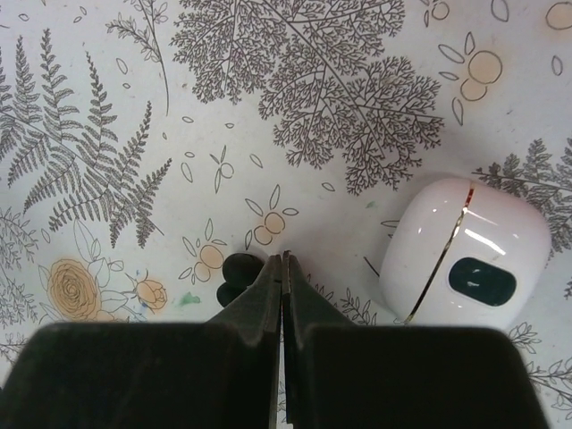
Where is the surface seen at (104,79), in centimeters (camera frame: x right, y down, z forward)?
(-8.9, -6.7, 16.9)

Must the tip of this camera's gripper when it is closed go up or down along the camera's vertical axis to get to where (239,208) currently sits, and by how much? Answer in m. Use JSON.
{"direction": "up", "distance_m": 0.023}

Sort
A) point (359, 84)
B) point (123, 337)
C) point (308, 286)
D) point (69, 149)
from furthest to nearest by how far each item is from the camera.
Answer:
point (69, 149)
point (359, 84)
point (308, 286)
point (123, 337)

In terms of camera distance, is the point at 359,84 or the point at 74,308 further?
the point at 74,308

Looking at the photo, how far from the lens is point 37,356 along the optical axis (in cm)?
3.2

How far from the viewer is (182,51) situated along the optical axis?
15.2cm

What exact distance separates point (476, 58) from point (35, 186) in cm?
22.4

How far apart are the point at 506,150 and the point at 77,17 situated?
19.7 cm

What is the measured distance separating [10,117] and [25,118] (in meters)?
0.012

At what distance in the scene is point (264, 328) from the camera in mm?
75

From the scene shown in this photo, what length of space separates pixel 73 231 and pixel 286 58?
0.484 feet

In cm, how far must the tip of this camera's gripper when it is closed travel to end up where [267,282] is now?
4.1

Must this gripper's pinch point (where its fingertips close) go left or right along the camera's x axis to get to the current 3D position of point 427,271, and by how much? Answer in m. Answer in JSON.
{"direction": "right", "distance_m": 0.046}

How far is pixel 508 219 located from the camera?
104 millimetres

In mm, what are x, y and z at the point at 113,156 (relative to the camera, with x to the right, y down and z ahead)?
(-87, -31, 175)

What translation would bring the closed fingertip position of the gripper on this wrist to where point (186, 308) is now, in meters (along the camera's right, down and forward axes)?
(-0.049, 0.026, 0.027)

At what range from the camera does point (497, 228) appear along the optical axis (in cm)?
10.4

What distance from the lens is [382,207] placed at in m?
0.136

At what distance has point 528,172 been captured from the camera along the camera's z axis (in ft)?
0.386

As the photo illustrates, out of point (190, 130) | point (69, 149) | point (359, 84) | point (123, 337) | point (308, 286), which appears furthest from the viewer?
point (69, 149)

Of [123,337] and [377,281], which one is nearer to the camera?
[123,337]

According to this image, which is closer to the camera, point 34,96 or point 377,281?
point 377,281

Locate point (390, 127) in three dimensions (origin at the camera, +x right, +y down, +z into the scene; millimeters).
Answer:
(38, -34, 130)

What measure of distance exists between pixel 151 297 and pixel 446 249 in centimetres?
14.4

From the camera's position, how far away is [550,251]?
119 mm

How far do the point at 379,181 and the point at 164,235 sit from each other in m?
0.106

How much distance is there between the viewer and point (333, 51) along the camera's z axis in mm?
132
